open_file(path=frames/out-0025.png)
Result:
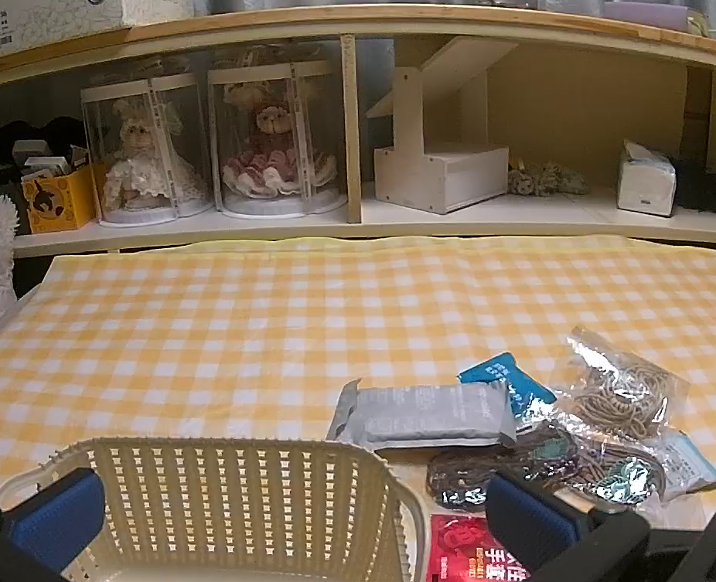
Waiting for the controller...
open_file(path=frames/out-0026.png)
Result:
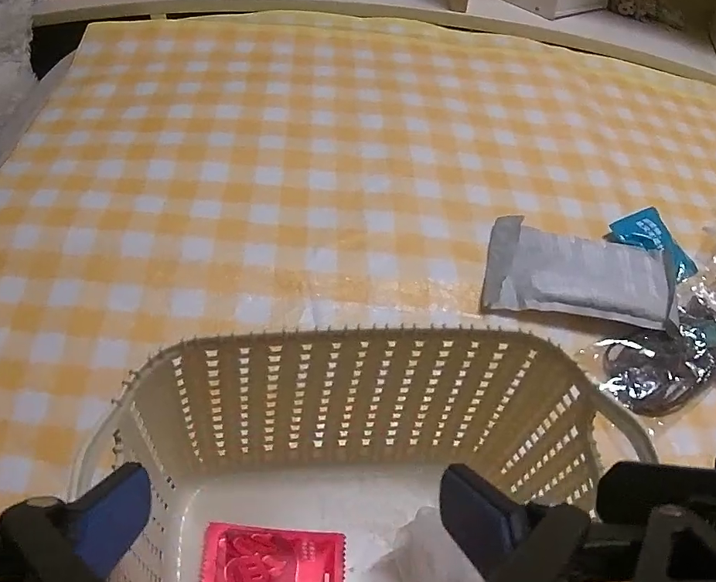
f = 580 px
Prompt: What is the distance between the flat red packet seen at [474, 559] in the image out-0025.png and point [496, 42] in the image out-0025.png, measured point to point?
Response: Estimated: 66.9cm.

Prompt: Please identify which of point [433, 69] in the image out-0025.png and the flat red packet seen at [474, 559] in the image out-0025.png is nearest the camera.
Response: The flat red packet seen at [474, 559] in the image out-0025.png is closer to the camera.

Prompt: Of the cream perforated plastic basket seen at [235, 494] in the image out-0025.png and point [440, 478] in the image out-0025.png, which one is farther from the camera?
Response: Looks like point [440, 478] in the image out-0025.png.

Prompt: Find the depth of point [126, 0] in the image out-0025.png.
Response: The camera is 61.6cm from point [126, 0] in the image out-0025.png.

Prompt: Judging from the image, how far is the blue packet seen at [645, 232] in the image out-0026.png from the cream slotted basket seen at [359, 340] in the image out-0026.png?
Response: Estimated: 30.1cm.

